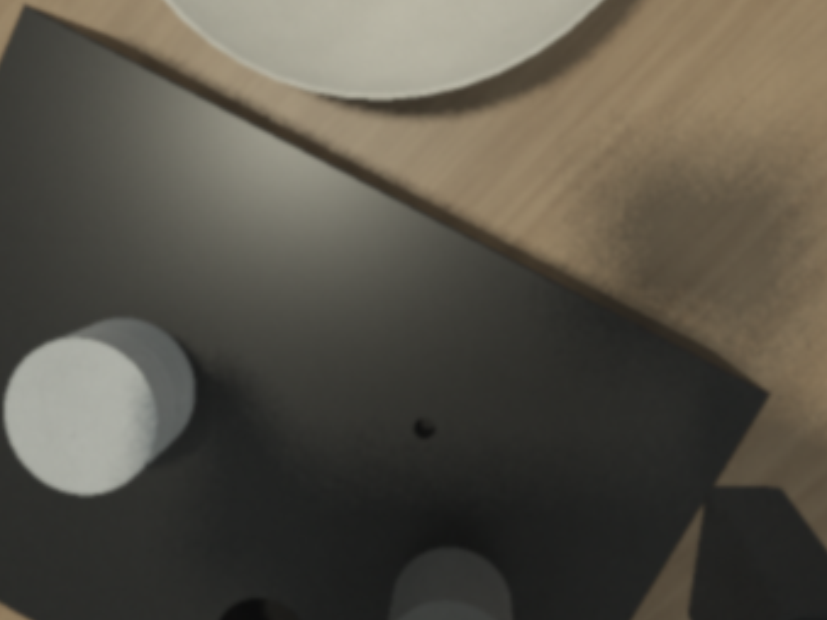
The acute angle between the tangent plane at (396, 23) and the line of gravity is 47 degrees.
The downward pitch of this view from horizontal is 81 degrees.
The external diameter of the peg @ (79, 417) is 3 centimetres.
